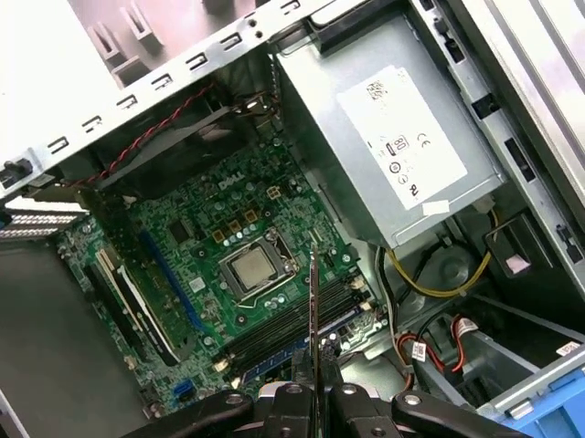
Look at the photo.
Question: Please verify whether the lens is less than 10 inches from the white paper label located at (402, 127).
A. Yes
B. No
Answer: A

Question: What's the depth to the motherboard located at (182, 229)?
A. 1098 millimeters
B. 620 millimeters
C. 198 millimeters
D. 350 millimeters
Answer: D

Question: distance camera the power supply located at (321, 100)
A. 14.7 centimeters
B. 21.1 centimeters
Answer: B

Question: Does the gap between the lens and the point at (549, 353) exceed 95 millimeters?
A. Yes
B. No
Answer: A

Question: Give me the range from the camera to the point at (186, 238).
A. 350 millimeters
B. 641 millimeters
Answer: A

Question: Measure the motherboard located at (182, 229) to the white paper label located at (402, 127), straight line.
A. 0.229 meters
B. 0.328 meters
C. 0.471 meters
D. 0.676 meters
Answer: A

